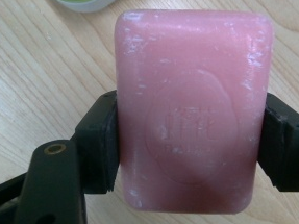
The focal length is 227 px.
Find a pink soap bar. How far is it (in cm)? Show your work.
Location: (192, 110)
Endpoints: (118, 112), (264, 112)
Size in the image = 264 − 118 = 146 px
Real size ≈ 4.9 cm
Distance from the camera = focal length × real size ÷ size in the image = 227 × 4.9 ÷ 146 = 7.6 cm
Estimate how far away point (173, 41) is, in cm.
6.8
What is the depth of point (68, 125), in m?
0.154
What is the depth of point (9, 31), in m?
0.147
